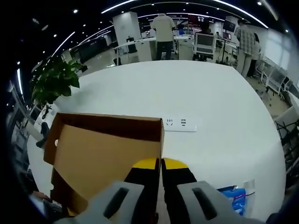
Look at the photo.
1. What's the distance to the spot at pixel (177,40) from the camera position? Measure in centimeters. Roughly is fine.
Somewhere near 205 cm.
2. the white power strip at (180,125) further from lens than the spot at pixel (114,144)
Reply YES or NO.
YES
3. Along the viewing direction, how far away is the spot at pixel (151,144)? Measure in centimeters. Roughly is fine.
About 15 cm.
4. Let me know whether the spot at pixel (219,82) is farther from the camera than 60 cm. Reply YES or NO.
NO
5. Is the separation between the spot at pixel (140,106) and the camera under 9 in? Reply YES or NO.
NO
